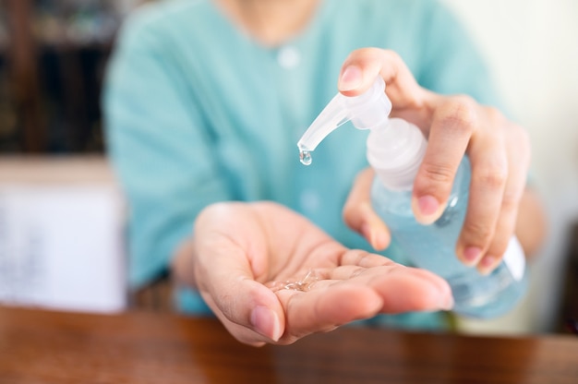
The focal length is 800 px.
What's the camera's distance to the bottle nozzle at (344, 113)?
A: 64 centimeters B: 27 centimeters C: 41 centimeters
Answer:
C
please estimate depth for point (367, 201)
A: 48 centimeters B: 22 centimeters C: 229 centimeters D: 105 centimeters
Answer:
A
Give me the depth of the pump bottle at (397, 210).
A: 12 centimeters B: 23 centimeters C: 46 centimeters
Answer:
C
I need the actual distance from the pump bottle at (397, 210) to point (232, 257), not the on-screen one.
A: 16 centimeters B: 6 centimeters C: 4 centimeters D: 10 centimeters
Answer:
D
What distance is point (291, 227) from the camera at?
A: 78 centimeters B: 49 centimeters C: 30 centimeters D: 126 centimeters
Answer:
B
